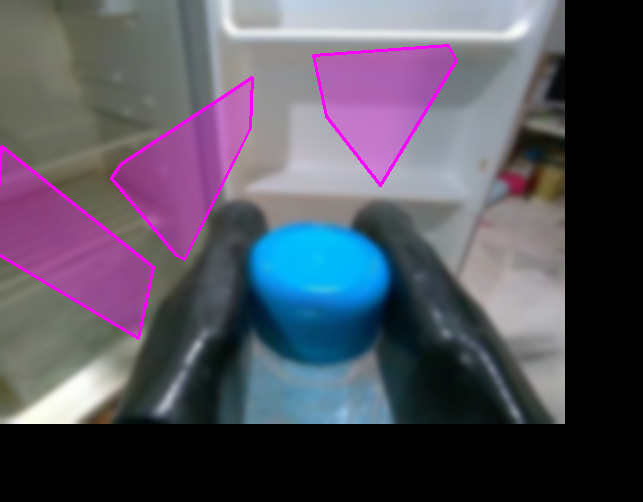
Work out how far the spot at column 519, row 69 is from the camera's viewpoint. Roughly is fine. 15 inches from the camera.
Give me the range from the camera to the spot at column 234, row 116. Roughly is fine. It's 19 inches away.
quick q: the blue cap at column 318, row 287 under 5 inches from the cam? yes
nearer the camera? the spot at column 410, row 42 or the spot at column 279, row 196 The spot at column 410, row 42 is closer.
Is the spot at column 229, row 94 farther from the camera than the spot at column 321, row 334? yes
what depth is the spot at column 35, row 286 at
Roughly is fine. About 21 inches.
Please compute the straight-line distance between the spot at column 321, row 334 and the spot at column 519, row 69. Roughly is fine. Approximately 17 inches.
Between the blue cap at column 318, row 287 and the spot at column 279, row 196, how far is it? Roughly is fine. I'd say 18 inches.
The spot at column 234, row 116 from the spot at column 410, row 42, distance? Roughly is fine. Approximately 9 inches.
